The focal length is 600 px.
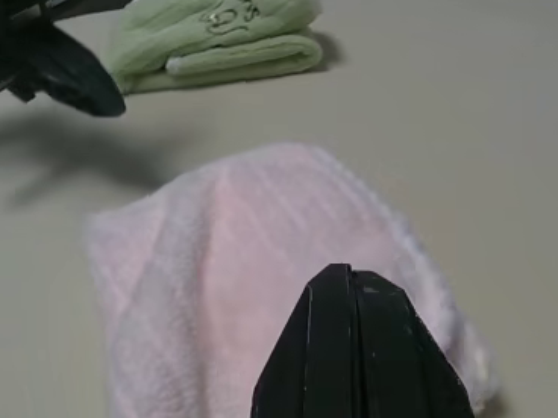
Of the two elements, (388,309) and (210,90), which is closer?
(388,309)

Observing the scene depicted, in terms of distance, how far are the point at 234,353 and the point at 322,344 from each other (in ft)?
0.30

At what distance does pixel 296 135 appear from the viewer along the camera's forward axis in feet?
1.30

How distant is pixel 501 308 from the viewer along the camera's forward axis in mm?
251

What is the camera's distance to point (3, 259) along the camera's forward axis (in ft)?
0.98

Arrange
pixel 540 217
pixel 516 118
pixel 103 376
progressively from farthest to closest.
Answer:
pixel 516 118, pixel 540 217, pixel 103 376

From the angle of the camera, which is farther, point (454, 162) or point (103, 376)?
point (454, 162)

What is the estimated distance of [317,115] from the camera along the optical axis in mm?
422

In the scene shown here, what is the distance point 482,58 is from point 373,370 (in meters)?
0.46

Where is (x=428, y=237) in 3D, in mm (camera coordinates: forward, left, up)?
(295, -74, -14)

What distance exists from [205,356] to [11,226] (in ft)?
0.62

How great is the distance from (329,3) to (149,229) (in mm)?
490

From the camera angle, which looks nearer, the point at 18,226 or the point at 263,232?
the point at 263,232

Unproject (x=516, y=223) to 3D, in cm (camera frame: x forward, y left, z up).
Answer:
(30.2, -12.1, -0.8)

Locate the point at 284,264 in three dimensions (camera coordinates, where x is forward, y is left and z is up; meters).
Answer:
(0.203, -0.002, -0.019)

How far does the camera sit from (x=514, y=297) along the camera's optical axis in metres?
0.26

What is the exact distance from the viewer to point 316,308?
0.348ft

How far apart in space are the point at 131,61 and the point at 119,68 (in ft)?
0.04

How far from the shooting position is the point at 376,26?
583 mm

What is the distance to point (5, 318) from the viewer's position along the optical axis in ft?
0.86

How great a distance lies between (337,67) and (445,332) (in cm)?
35.2

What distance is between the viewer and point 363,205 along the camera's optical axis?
8.86 inches

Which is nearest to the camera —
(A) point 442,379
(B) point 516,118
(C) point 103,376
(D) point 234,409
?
(A) point 442,379
